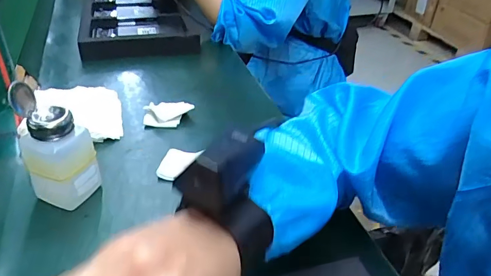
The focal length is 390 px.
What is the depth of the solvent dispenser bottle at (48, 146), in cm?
39.7
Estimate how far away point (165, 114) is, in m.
0.545
